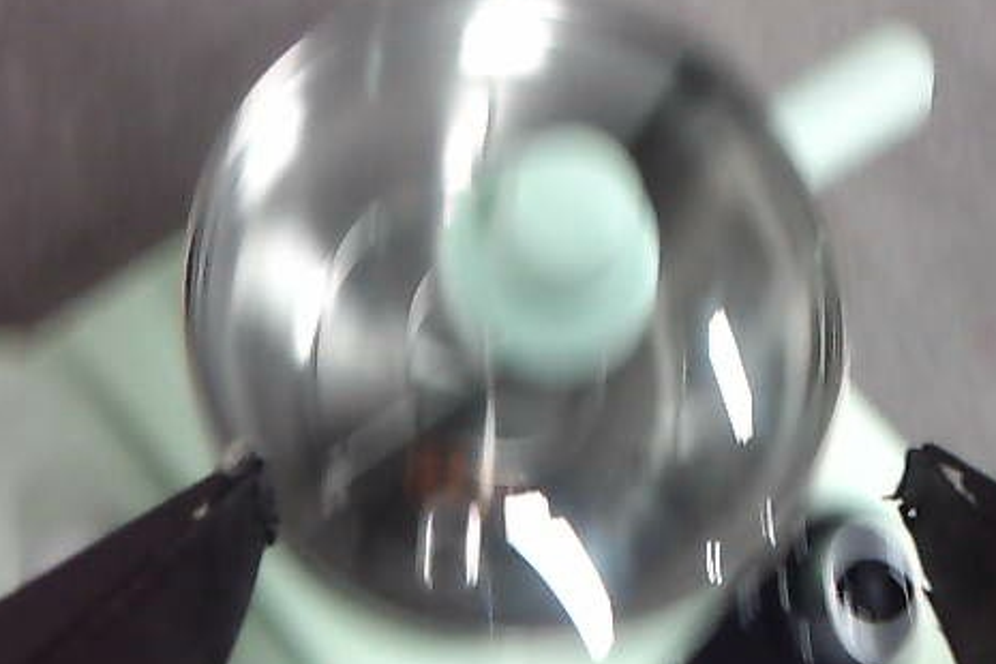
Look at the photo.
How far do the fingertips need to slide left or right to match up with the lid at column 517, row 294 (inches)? I'd say 0.7 in to the left.
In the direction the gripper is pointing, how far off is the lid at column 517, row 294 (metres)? I'd say 0.084 m.
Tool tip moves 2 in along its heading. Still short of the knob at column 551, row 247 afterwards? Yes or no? Yes
